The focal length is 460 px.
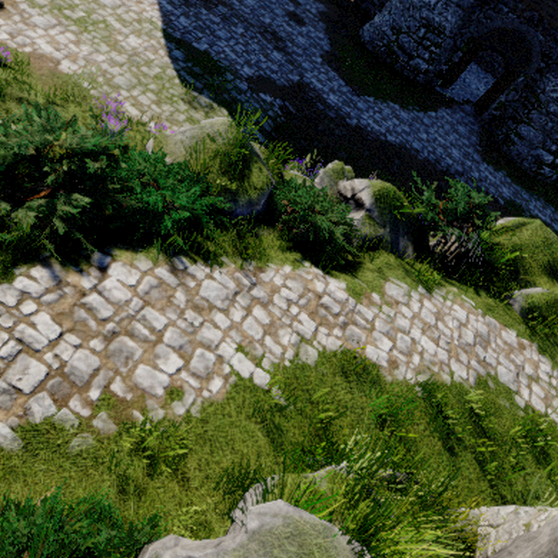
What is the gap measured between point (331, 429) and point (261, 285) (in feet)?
8.27

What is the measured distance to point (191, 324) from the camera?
6.34m

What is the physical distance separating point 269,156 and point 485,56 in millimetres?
25743

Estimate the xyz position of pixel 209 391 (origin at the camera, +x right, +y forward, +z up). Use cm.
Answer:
(-89, 596, -141)

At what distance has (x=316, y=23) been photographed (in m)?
20.9

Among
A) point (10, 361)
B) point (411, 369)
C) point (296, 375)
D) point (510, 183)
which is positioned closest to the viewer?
point (10, 361)

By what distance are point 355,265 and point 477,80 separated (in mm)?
23301

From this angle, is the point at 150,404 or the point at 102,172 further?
the point at 102,172

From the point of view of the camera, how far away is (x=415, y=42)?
2106cm

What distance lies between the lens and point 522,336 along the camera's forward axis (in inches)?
409

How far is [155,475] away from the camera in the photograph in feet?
16.6

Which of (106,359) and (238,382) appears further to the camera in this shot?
(238,382)

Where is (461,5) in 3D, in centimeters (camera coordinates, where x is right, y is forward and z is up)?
(818, 1981, 1234)

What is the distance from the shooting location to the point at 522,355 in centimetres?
1000

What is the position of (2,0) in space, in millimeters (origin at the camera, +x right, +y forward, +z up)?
(-7322, 11290, 7360)

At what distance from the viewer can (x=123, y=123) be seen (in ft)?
32.3

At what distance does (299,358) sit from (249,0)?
17.9 metres

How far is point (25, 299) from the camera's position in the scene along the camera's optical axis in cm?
522

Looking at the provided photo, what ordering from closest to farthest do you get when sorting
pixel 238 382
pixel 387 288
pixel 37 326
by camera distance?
pixel 37 326
pixel 238 382
pixel 387 288

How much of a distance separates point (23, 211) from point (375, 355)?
5764 millimetres

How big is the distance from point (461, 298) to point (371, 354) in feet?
11.1

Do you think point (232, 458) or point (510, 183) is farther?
point (510, 183)

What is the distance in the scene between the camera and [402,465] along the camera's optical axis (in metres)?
7.01
